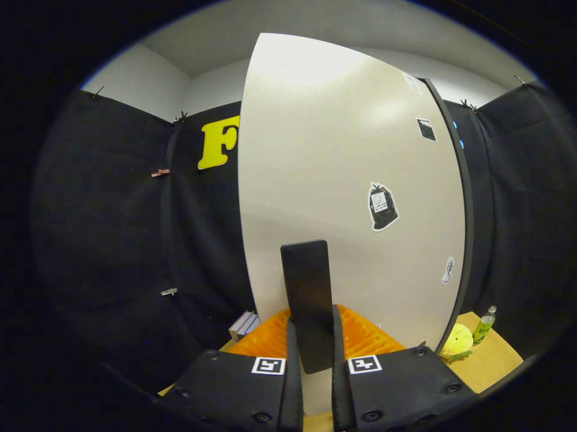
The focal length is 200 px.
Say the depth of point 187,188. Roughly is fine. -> 92 cm
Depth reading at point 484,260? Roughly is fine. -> 71 cm
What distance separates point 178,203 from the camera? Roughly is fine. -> 92 cm
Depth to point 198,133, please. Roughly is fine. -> 95 cm
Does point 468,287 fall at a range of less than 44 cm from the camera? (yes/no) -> No
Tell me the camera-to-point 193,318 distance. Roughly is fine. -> 83 cm
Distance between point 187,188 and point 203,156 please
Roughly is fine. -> 20 cm
